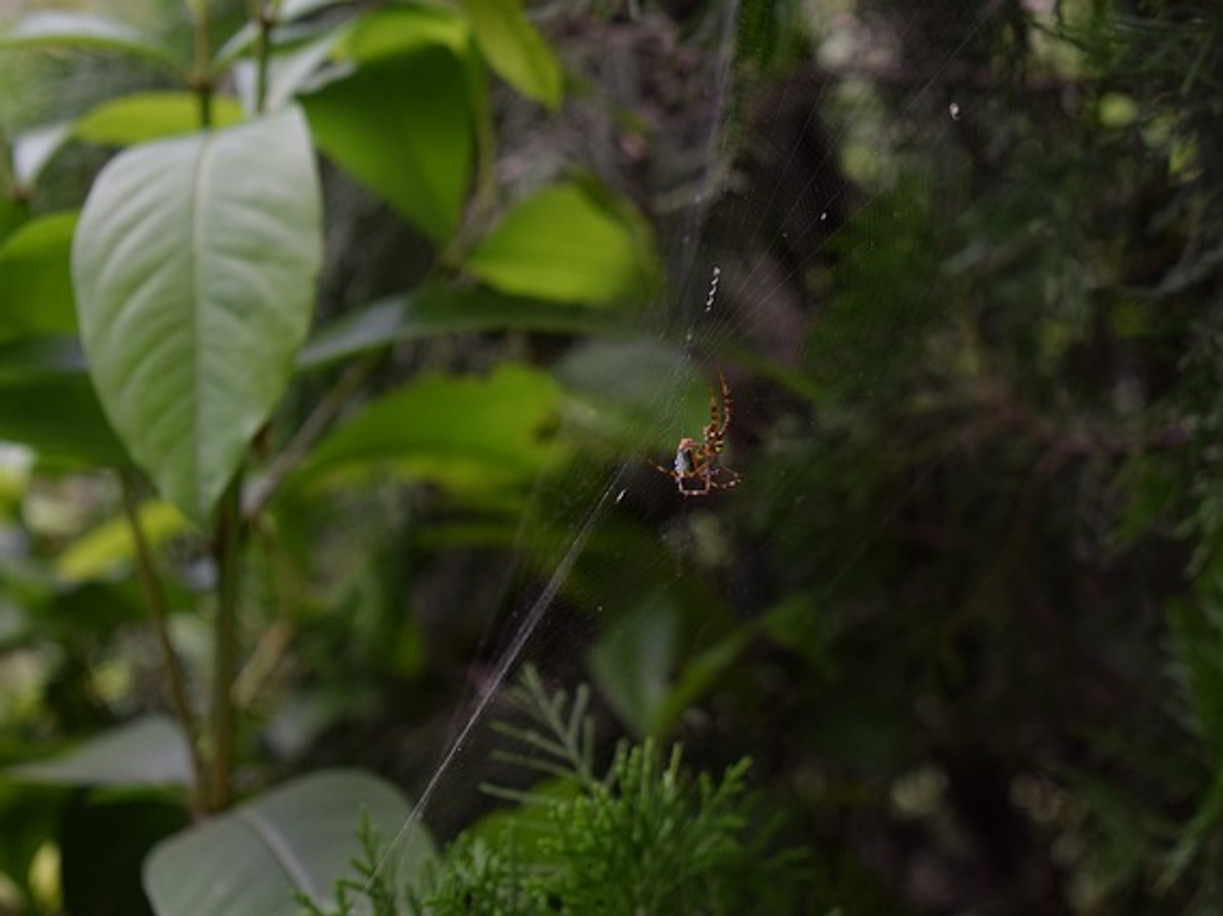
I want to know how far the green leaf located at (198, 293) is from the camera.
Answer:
Depth: 565mm.
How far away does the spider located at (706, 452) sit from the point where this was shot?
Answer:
That's 537mm.
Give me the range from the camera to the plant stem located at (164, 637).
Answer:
Roughly 677mm.
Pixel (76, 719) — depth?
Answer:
The depth is 873mm.
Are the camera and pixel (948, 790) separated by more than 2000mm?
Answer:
Nope
